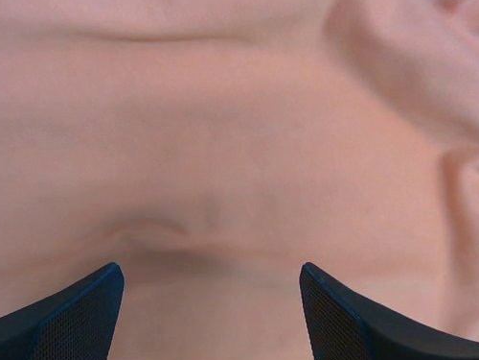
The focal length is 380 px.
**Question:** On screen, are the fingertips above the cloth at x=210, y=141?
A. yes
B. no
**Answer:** B.

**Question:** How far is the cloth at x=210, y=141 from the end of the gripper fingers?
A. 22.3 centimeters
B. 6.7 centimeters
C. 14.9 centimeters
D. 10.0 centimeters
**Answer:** B.

